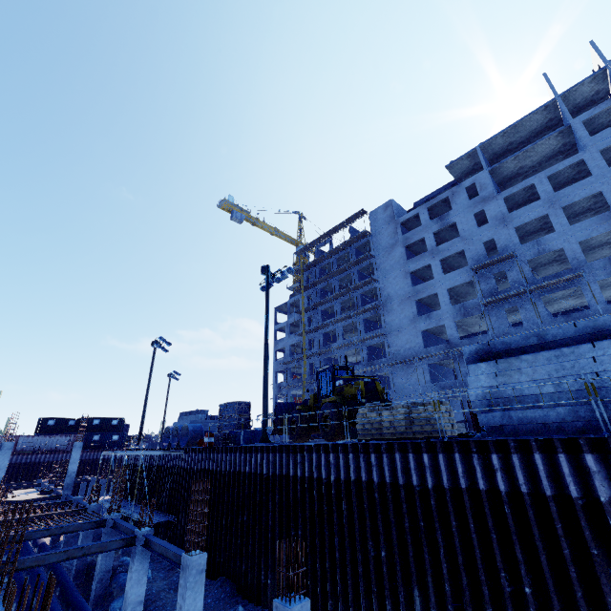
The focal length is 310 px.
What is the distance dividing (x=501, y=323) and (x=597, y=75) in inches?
1034

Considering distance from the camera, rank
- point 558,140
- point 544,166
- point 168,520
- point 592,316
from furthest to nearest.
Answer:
1. point 544,166
2. point 558,140
3. point 592,316
4. point 168,520

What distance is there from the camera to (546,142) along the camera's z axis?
32438mm

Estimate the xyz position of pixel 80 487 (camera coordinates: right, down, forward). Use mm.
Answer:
(-31047, 25115, 42188)

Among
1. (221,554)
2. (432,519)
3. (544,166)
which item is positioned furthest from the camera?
(544,166)

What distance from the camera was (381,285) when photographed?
139 feet

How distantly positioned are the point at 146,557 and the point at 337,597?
8.33 metres

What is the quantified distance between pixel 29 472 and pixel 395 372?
51815mm

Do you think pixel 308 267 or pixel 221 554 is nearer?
pixel 221 554

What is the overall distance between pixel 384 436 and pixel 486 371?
4.80 m

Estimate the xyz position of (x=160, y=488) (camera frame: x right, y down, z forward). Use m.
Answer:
(-10.81, 13.66, 22.83)

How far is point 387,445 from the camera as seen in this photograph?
10.8 metres

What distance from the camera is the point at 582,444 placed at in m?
7.18

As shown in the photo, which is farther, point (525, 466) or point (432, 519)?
point (432, 519)

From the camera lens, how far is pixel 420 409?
11.3m

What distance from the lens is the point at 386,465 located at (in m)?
10.5

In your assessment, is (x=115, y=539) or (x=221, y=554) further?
(x=221, y=554)

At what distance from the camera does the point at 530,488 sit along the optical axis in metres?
7.71

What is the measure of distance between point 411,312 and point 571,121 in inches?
969

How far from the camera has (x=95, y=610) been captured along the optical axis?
15070mm

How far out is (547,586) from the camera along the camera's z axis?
702cm

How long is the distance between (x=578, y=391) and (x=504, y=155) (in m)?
41.3

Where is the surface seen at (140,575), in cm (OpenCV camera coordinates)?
(-691, 1132, 1282)
